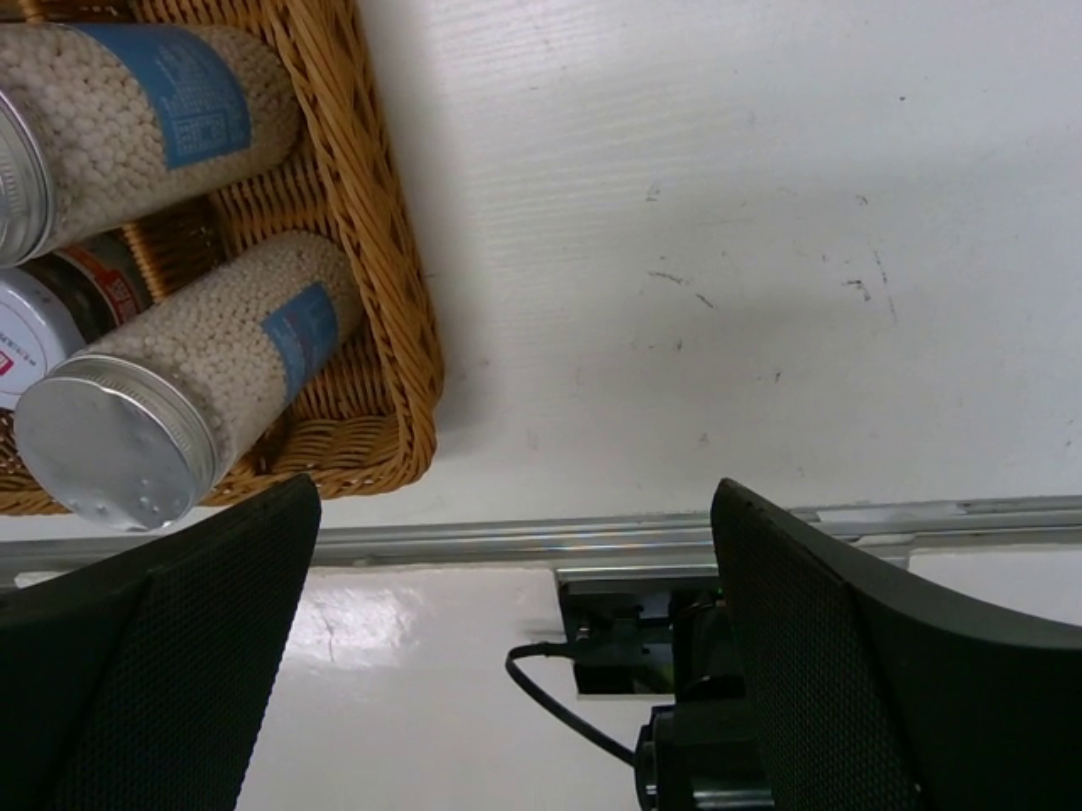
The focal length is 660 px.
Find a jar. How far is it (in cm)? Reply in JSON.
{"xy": [137, 423], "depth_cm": 19.0}
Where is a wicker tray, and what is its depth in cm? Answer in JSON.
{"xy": [359, 429], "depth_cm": 35.0}
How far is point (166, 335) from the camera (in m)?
0.211
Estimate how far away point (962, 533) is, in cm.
36.2
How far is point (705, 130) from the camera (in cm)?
27.4
